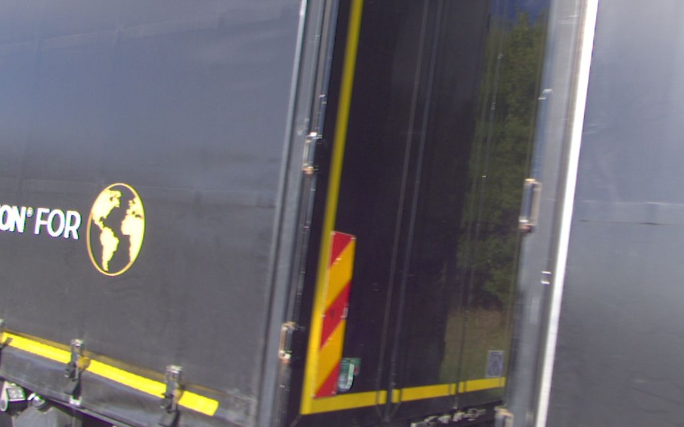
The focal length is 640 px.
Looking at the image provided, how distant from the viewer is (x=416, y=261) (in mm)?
2570

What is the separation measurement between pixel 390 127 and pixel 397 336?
2.35 ft

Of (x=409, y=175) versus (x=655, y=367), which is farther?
(x=409, y=175)

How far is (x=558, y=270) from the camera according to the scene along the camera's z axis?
157 cm

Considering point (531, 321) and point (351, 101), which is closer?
point (531, 321)

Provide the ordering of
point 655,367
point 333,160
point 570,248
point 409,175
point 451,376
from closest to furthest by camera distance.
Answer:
1. point 655,367
2. point 570,248
3. point 333,160
4. point 409,175
5. point 451,376

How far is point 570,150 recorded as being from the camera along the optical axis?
1625mm

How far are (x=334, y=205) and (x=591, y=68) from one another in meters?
0.91

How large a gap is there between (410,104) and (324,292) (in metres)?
0.73

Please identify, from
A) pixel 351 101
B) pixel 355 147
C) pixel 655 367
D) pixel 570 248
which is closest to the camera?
pixel 655 367

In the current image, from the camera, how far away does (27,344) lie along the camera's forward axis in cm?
316

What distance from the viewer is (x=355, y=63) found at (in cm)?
211

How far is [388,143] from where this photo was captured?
229cm

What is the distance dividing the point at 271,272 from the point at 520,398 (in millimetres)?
2002

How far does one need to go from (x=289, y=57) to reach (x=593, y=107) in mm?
1058

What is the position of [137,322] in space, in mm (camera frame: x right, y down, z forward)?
(-761, 397, 2478)

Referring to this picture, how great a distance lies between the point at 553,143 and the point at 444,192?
91 cm

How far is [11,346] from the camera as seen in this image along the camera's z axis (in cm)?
317

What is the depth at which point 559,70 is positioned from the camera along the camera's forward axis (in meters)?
1.61

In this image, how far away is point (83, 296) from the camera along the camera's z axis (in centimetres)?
281

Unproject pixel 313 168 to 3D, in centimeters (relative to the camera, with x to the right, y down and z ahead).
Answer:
(-9, -14, 213)

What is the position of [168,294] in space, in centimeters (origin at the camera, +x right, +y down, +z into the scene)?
(-63, 29, 241)

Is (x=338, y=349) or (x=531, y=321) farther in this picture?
(x=338, y=349)
